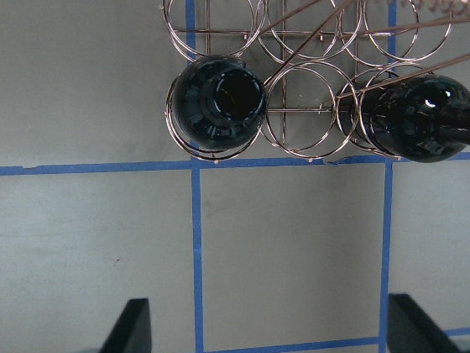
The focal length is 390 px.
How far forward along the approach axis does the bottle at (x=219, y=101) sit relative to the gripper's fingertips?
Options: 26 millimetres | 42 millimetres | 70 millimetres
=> 42 millimetres
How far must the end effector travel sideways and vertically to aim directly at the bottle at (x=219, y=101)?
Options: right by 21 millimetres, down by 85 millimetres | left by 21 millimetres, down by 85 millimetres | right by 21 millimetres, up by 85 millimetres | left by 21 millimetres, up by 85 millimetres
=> left by 21 millimetres, up by 85 millimetres
